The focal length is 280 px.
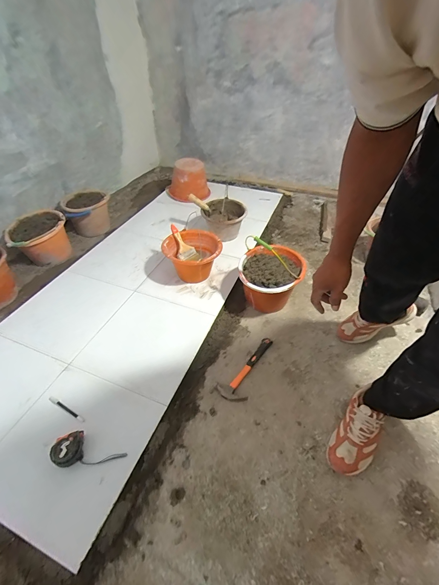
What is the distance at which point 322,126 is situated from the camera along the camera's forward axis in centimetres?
186.2

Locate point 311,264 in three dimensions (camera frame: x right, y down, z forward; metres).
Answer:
(0.485, -0.146, 1.453)

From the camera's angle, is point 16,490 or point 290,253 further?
point 290,253

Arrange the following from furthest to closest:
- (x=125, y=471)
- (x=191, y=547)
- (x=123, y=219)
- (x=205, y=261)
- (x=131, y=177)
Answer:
(x=131, y=177) → (x=123, y=219) → (x=205, y=261) → (x=125, y=471) → (x=191, y=547)

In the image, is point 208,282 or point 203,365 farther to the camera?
point 208,282

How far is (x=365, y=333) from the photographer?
3.378 ft

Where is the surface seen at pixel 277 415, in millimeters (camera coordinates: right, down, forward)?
(186, 393, 882)

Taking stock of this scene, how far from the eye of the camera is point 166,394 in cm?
89.9

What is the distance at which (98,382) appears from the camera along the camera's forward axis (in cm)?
94.1

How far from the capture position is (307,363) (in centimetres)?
100.4

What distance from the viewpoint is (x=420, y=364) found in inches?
22.51

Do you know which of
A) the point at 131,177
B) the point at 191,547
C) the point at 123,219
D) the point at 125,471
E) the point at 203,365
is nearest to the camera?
the point at 191,547

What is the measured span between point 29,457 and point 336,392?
0.944 metres

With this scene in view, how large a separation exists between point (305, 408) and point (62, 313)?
3.392 feet

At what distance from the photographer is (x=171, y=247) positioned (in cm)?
124.5

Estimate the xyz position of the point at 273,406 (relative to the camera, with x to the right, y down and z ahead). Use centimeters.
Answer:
(17.6, 37.3, 90.3)

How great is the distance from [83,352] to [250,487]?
0.716 meters

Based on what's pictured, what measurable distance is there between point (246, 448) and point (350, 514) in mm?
297

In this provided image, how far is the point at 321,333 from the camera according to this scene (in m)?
1.122

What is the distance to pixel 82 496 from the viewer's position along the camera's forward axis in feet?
2.313

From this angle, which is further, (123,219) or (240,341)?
(123,219)

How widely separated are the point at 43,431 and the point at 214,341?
607 mm

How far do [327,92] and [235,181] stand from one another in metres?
0.820
